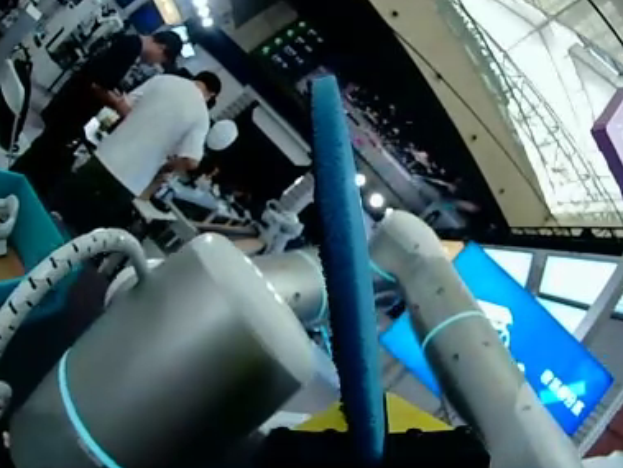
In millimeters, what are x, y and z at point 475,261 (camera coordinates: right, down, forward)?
(750, 123, 1467)

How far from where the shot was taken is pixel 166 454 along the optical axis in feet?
0.43

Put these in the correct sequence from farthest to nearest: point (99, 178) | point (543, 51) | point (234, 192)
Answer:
1. point (234, 192)
2. point (543, 51)
3. point (99, 178)

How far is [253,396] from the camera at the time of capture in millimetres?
143

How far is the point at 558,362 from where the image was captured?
121.4cm

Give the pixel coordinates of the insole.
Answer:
(346, 284)

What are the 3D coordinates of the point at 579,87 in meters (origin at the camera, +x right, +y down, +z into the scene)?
(3.447, -2.102, 3.343)

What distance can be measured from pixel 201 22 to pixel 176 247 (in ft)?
17.34

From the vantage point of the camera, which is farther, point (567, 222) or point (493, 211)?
point (493, 211)

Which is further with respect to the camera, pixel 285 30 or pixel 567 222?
pixel 285 30

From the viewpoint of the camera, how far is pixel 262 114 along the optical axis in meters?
5.89

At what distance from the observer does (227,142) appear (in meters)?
5.29

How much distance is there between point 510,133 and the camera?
477.9 cm

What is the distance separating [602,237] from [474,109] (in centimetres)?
286.0

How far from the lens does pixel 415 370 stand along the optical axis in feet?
4.60

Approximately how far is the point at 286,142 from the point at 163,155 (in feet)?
14.53

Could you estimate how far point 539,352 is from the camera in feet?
4.12

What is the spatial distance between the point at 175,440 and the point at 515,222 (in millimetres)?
6553
